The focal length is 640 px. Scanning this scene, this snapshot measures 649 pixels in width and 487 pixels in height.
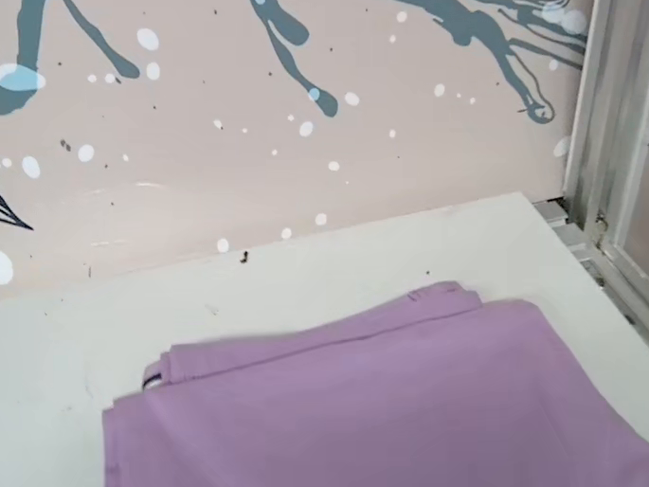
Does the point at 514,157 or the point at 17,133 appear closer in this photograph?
the point at 17,133

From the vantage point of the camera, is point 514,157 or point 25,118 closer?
point 25,118

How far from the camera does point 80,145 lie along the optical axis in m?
0.445

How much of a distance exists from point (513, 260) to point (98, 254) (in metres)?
0.311

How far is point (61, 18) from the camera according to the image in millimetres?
401

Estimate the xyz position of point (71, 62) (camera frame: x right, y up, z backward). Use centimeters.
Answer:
(-17.0, 11.3, -41.6)

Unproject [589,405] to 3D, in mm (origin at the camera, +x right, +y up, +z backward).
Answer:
(132, -76, -328)

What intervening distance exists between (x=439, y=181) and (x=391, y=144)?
5.0 centimetres

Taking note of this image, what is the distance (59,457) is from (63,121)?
21.1 cm

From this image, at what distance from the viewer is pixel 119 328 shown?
1.412ft

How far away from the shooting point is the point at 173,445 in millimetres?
319

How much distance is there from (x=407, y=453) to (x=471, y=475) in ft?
0.100

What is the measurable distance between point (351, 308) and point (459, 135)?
0.159 m

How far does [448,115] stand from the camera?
488 millimetres

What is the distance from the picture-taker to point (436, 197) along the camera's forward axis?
0.516 meters

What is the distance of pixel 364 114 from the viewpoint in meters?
0.478

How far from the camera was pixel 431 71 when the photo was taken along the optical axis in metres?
0.470

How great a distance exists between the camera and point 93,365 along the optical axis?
404 mm

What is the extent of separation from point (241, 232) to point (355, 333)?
14.1cm

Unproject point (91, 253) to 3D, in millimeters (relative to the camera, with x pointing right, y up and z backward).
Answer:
(-180, -7, -482)
